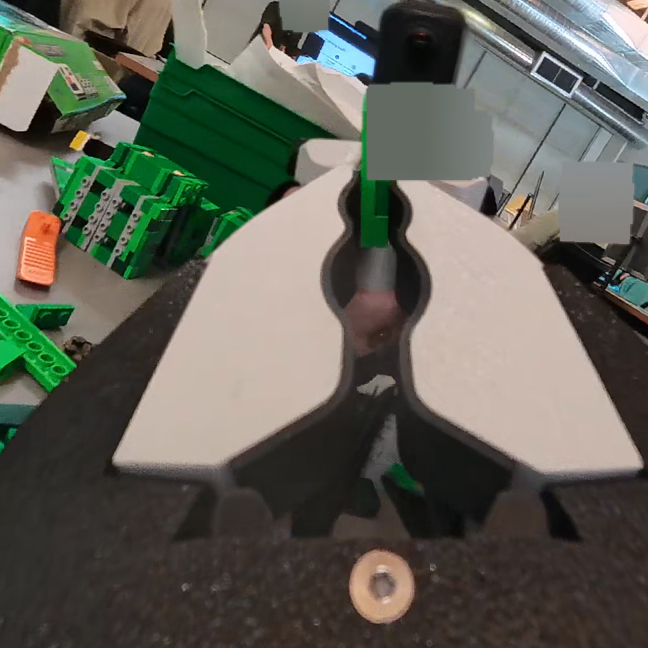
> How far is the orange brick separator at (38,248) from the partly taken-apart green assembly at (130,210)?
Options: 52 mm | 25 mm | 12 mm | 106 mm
52 mm
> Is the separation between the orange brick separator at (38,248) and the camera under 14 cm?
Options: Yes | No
No
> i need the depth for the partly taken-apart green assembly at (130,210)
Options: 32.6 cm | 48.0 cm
32.6 cm
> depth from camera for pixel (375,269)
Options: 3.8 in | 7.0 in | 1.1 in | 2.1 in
7.0 in
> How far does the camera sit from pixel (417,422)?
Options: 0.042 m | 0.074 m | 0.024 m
0.074 m
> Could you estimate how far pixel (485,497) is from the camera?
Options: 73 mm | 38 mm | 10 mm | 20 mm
73 mm
